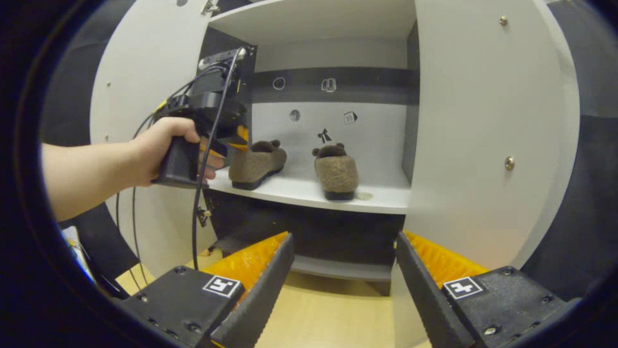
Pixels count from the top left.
What's farther from the viewpoint: the point at (351, 188) or the point at (200, 222)? -> the point at (200, 222)
what depth is the point at (285, 292) at -> 18.0 inches
Could you estimate how far the point at (281, 297) is from the camera? -> 17.2 inches
